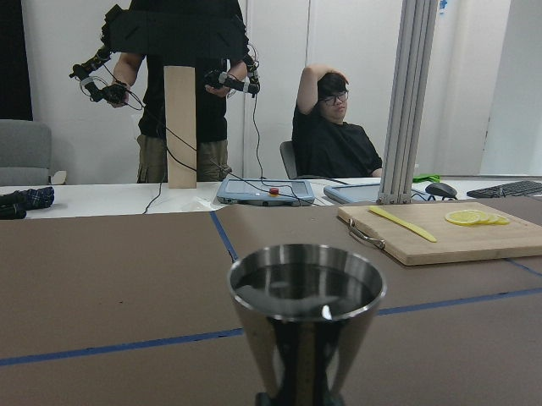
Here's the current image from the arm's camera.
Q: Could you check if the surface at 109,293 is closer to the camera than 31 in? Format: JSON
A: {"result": true}
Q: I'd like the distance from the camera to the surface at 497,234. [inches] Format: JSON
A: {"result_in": 25.6}
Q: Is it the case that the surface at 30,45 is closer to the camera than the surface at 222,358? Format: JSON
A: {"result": false}
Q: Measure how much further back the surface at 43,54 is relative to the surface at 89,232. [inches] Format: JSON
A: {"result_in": 63.6}
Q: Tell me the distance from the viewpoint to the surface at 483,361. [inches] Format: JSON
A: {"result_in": 14.2}
